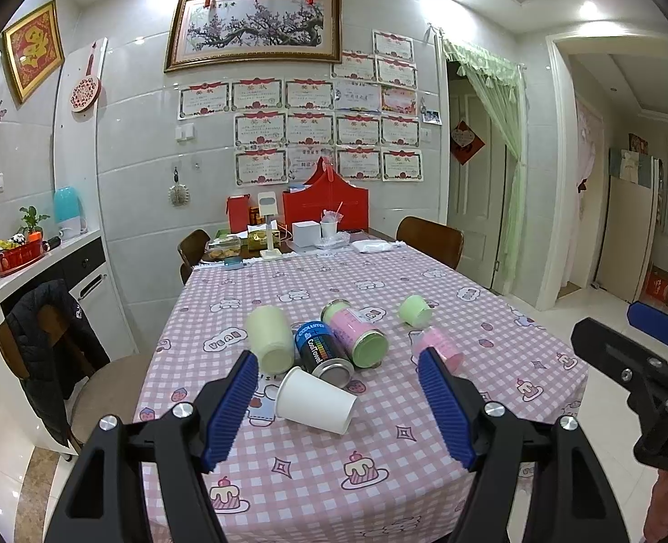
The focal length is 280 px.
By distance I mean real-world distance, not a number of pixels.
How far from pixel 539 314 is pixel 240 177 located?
245.9 centimetres

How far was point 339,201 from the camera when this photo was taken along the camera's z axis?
52.14 inches

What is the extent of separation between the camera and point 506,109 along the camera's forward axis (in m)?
1.618

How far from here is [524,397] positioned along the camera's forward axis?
0.328 metres

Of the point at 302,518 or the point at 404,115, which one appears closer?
the point at 302,518

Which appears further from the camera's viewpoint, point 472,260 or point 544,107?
point 472,260

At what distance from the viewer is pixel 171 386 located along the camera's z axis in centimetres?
37.3

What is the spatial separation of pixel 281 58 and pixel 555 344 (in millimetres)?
1657

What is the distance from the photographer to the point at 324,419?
0.294 m

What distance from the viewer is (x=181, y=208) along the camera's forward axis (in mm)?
1295

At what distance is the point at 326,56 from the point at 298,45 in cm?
17.0

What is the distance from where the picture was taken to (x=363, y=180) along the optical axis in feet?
5.053

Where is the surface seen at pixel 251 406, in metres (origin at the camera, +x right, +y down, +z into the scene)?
(-0.119, 0.191, 0.353)

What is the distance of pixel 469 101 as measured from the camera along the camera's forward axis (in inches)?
78.70

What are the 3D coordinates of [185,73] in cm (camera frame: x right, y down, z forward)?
(-78.7, -105.7, 104.7)

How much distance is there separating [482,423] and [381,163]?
1636mm

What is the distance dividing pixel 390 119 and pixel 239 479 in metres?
1.727

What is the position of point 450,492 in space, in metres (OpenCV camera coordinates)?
(0.142, 0.267, 0.238)

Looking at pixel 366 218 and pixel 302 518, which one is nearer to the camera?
pixel 302 518

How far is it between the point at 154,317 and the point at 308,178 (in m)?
1.221

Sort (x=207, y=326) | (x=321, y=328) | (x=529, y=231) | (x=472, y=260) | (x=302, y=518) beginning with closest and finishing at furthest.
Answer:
(x=302, y=518) < (x=321, y=328) < (x=207, y=326) < (x=529, y=231) < (x=472, y=260)

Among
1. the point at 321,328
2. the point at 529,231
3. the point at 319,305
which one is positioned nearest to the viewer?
the point at 321,328

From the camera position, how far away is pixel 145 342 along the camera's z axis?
56.95 inches
